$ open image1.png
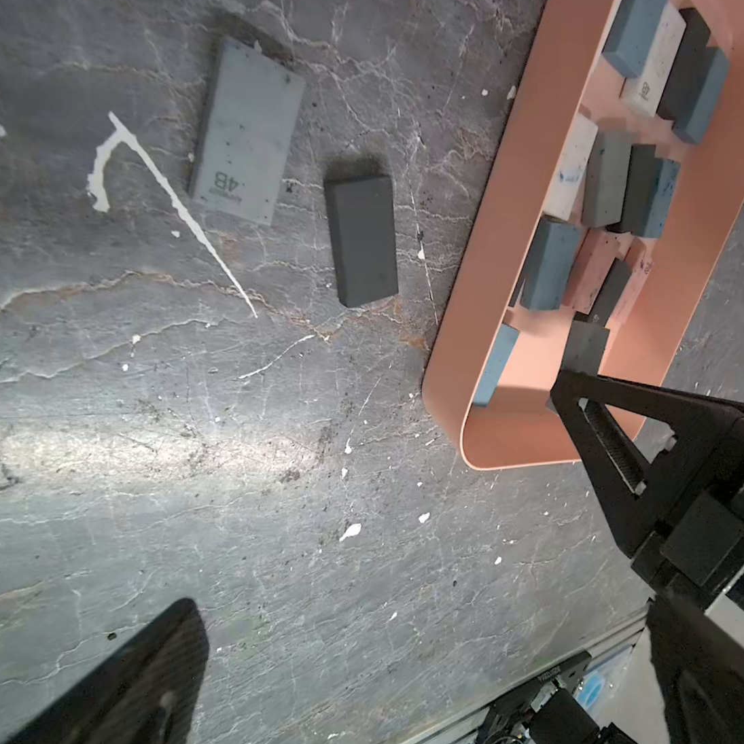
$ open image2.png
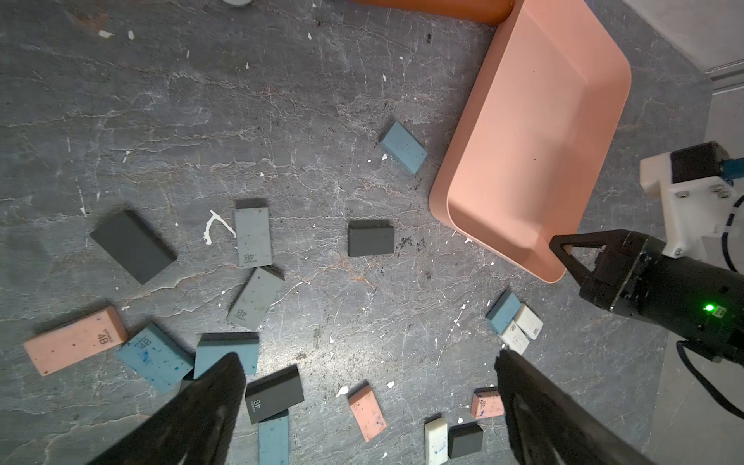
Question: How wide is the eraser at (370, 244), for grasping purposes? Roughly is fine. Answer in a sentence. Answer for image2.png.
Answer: A gripper closing on the eraser at (370, 244) needs an opening of about 4 cm.

